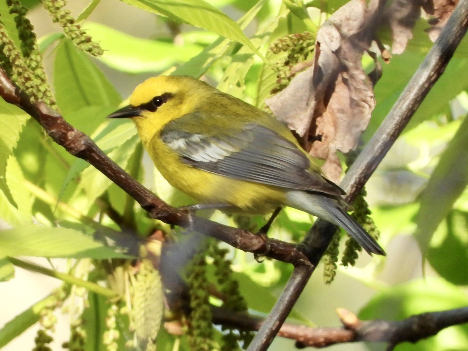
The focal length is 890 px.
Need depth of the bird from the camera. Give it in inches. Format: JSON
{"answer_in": 13.9}
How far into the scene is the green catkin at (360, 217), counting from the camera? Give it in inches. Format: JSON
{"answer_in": 11.7}
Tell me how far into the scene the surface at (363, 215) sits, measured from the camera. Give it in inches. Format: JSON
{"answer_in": 11.6}
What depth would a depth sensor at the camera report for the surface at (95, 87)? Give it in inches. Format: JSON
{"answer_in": 13.6}
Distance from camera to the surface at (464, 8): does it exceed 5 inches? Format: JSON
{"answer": true}
